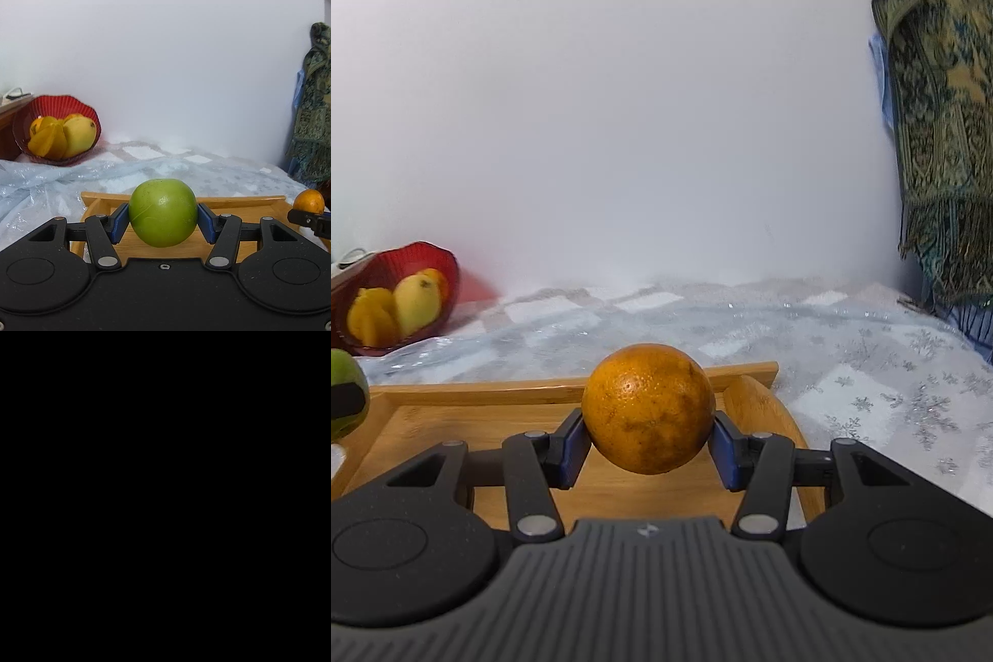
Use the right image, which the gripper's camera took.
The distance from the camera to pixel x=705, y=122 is 48.6 cm.
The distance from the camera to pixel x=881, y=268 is 57.0 cm.
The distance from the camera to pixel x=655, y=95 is 46.9 cm.
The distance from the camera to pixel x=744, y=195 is 53.4 cm.
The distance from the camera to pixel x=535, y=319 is 47.3 cm.
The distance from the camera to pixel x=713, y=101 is 47.0 cm.
